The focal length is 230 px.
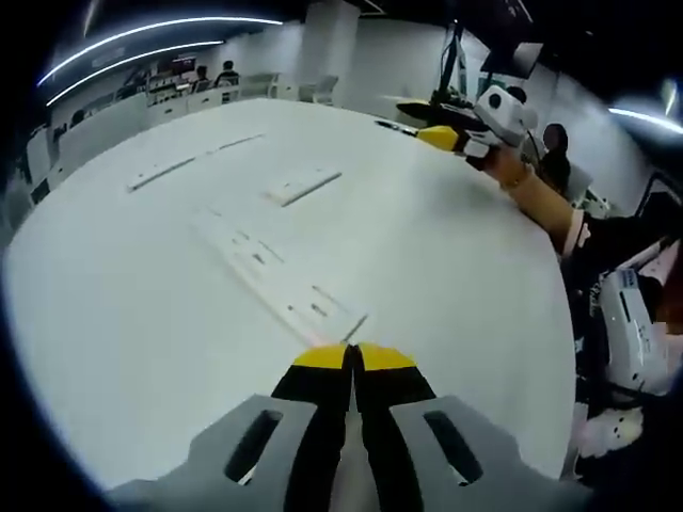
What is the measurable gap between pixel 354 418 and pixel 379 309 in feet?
0.246

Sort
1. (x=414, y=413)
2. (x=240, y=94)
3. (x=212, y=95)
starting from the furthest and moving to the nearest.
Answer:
1. (x=240, y=94)
2. (x=212, y=95)
3. (x=414, y=413)

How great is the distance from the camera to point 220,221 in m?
0.189

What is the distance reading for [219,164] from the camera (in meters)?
0.283

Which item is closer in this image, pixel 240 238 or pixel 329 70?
pixel 240 238

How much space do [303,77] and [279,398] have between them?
16.694ft

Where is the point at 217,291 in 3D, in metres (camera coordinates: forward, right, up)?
(0.134, -0.093, -0.029)

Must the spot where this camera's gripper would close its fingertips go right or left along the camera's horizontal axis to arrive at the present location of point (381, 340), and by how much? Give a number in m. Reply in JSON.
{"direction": "right", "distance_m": 0.021}

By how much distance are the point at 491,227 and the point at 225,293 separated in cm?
30.9

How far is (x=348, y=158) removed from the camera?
1.129ft

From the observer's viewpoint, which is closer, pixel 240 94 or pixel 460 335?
pixel 460 335

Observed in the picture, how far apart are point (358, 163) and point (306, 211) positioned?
0.158 m

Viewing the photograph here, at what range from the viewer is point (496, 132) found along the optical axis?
240mm

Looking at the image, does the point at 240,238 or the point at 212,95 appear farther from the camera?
the point at 212,95

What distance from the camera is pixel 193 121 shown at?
0.554 metres

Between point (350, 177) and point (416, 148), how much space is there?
26.9cm

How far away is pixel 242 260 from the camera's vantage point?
0.159m

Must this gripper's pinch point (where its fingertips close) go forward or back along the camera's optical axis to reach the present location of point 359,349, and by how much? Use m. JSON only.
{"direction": "back", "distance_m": 0.022}

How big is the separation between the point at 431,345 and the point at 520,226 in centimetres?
28.4

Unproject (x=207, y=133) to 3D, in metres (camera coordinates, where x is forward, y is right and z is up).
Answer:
(0.409, -0.348, 0.281)

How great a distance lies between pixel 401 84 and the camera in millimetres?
3296

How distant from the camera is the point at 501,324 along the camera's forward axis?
148 millimetres

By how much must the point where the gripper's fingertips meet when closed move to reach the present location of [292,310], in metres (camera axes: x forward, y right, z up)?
(0.012, -0.035, 0.012)

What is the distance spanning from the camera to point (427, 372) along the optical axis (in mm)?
117

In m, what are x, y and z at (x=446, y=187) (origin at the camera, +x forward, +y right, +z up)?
(0.328, 0.153, 0.101)

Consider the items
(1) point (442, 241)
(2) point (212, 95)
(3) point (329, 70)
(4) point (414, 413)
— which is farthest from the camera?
(3) point (329, 70)

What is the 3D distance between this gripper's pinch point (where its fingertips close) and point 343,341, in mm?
6
